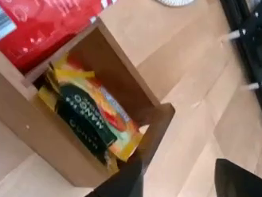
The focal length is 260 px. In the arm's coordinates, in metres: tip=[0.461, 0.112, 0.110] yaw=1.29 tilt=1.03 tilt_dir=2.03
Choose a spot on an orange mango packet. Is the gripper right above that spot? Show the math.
Orange mango packet: at (94, 117)
Where the gripper would land: (41, 178)
Error right in the image: about -0.004 m
Error up in the image: about 0.032 m
Image right, in the arm's axes = (cos(yaw), sin(yaw)) = (cos(1.29), sin(1.29)) = (0.277, 0.961)
Image up, in the arm's axes = (-sin(yaw), cos(yaw)) = (-0.961, 0.277)
Move = error right * image right + error up * image up = -0.004 * (0.277, 0.961) + 0.032 * (-0.961, 0.277) = (-0.032, 0.005) m
New position = tip + move = (0.461, 0.112) + (-0.032, 0.005) = (0.429, 0.117) m
Length of the move = sqrt((-0.032)^2 + 0.005^2) = 0.032 m
Lined up (within 0.02 m)? 0.032 >= 0.02, so no
